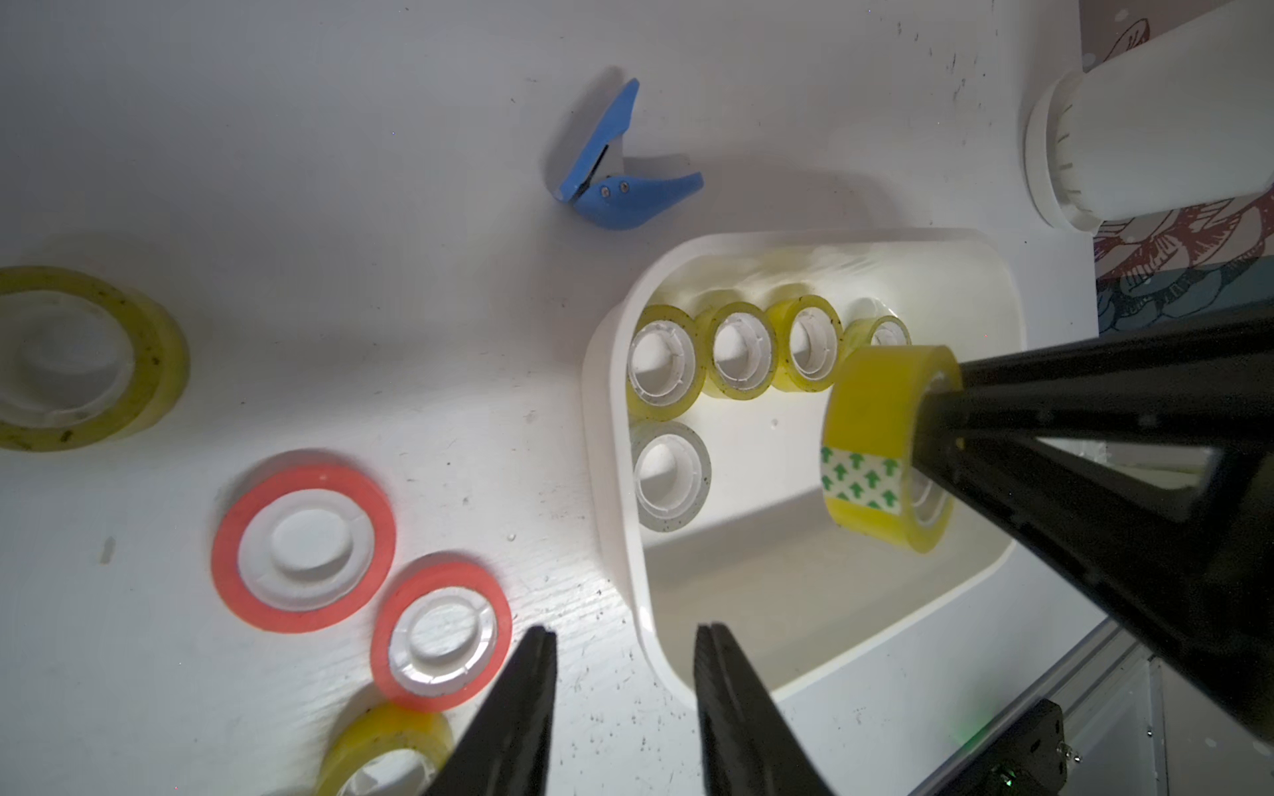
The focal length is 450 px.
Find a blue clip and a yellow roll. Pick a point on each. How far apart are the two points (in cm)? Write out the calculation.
Blue clip: pixel (617, 200), depth ≈ 18.6 cm
Yellow roll: pixel (882, 499), depth ≈ 9.7 cm
Difference across the image ≈ 11.3 cm
Depth difference = 18.6 - 9.7 = 8.9 cm
Total distance = √(difference across the image² + depth difference²) = √(11.3² + 8.9²) = 14.4 cm
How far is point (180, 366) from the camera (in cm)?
14.0
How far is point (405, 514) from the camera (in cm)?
17.4
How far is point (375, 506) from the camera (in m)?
0.164
